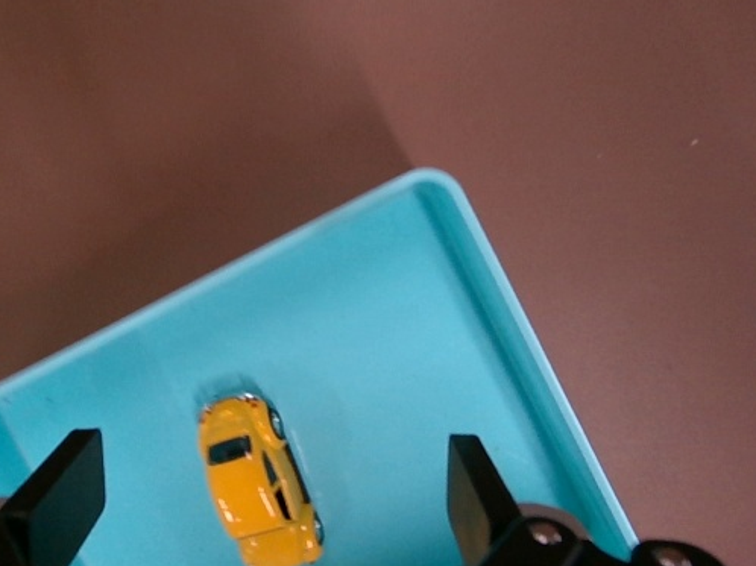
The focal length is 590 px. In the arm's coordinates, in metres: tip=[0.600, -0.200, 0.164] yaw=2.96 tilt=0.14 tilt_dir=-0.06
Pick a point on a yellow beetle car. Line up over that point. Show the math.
Yellow beetle car: pixel (260, 495)
Where the gripper would land: (339, 300)
Error right in the picture: about -0.039 m
Error up in the picture: about -0.097 m
Picture right, in the arm's axes = (cos(yaw), sin(yaw)) = (cos(2.96), sin(2.96)) = (-0.984, 0.181)
Picture up, in the arm's axes = (-sin(yaw), cos(yaw)) = (-0.181, -0.984)
Move = error right * picture right + error up * picture up = -0.039 * (-0.984, 0.181) + (-0.097) * (-0.181, -0.984) = (0.056, 0.088) m
New position = tip + move = (0.600, -0.200) + (0.056, 0.088) = (0.656, -0.112) m
Distance to move = sqrt(0.056^2 + 0.088^2) = 0.104 m
Lined up to begin with (within 0.02 m)? 0.104 >= 0.02, so no
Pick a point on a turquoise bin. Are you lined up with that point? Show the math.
Turquoise bin: pixel (378, 322)
Where the gripper would land: (339, 300)
Error right in the picture: about 0.022 m
Error up in the picture: about -0.012 m
Picture right, in the arm's axes = (cos(yaw), sin(yaw)) = (cos(2.96), sin(2.96)) = (-0.984, 0.181)
Picture up, in the arm's axes = (-sin(yaw), cos(yaw)) = (-0.181, -0.984)
Move = error right * picture right + error up * picture up = 0.022 * (-0.984, 0.181) + (-0.012) * (-0.181, -0.984) = (-0.019, 0.016) m
New position = tip + move = (0.600, -0.200) + (-0.019, 0.016) = (0.581, -0.184) m
Distance to move = sqrt((-0.019)^2 + 0.016^2) = 0.025 m
Lined up (within 0.02 m)? 0.025 >= 0.02, so no
